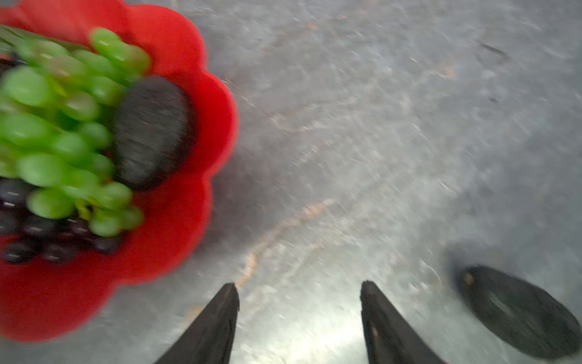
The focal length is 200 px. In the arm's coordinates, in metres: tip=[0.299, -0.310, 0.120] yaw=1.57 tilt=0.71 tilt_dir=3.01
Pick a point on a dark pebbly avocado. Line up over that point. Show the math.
Dark pebbly avocado: pixel (152, 125)
Going straight down, the gripper lands at: (279, 263)
Gap right in the image ≈ -0.099 m
Gap up in the image ≈ 0.101 m
Image right, in the arm's axes = (cos(yaw), sin(yaw)) = (cos(1.57), sin(1.57)) = (0.001, 1.000)
Image up, in the arm's axes = (-sin(yaw), cos(yaw)) = (-1.000, 0.001)
Move = gap right × image right + gap up × image up = -0.099 × (0.001, 1.000) + 0.101 × (-1.000, 0.001) = (-0.101, -0.099) m
Goal = tip + move = (0.299, -0.310) + (-0.101, -0.099) = (0.198, -0.409) m
Distance to move = √((-0.101)² + (-0.099)²) = 0.141 m
Lined up already (within 0.02 m)? 0.141 ≥ 0.02, so no
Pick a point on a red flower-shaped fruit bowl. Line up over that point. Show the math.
Red flower-shaped fruit bowl: pixel (51, 296)
Going straight down, the gripper lands at: (279, 263)
Gap right in the image ≈ -0.163 m
Gap up in the image ≈ -0.012 m
Image right, in the arm's axes = (cos(yaw), sin(yaw)) = (cos(1.57), sin(1.57)) = (0.001, 1.000)
Image up, in the arm's axes = (-sin(yaw), cos(yaw)) = (-1.000, 0.001)
Move = gap right × image right + gap up × image up = -0.163 × (0.001, 1.000) + (-0.012) × (-1.000, 0.001) = (0.012, -0.163) m
Goal = tip + move = (0.299, -0.310) + (0.012, -0.163) = (0.311, -0.473) m
Distance to move = √(0.012² + (-0.163)²) = 0.163 m
Lined up already (within 0.02 m)? 0.163 ≥ 0.02, so no
